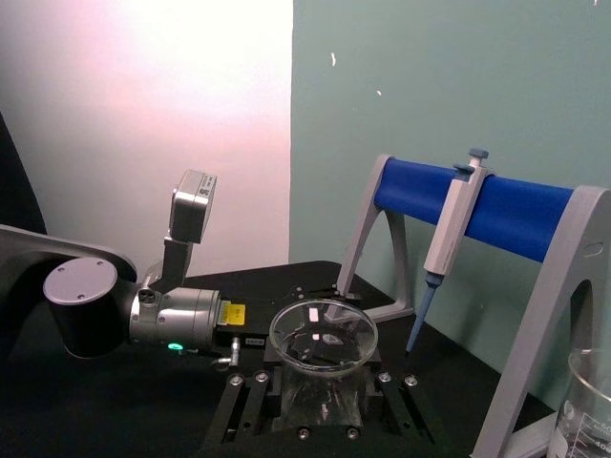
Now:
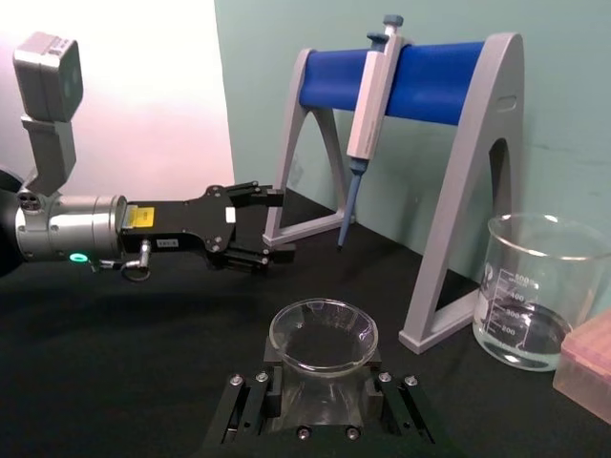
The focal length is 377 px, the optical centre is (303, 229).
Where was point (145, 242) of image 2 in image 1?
[236, 340]
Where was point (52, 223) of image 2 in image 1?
[160, 315]
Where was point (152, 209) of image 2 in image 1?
[243, 306]
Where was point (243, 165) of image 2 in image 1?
[301, 236]
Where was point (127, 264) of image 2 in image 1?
[219, 360]
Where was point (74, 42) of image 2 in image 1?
[215, 178]
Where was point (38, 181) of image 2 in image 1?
[159, 282]
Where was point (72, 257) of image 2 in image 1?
[170, 345]
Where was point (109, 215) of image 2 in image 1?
[209, 311]
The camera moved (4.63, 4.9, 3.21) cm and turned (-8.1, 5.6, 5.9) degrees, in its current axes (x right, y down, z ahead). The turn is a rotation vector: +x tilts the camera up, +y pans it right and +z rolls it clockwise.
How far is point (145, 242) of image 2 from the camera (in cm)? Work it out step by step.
Match in image 1: (236, 340)
Lens distortion: small
Corrected for the turn = (236, 340) rotated by (8.1, -5.6, -5.9) degrees = (209, 294)
Disparity in x = 209 - 145 = 64 px
Pixels from centre = 209 - 303 = -94 px
Depth = (focal length × move right - pixels from centre × move ahead) / disparity = (377 × 4.63 - (-94) × 3.21) / 64 = (1745.51 - (-301.74)) / 64 = 2047.25 / 64 = 32.0 cm
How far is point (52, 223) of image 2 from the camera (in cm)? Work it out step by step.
Match in image 1: (160, 315)
Lens distortion: small
Corrected for the turn = (160, 315) rotated by (8.1, -5.6, -5.9) degrees = (128, 279)
Disparity in x = 128 - 52 = 76 px
Pixels from centre = 128 - 303 = -175 px
Depth = (focal length × move right - pixels from centre × move ahead) / disparity = (377 × 4.63 - (-175) × 3.21) / 76 = (1745.51 - (-561.75)) / 76 = 2307.26 / 76 = 30.4 cm
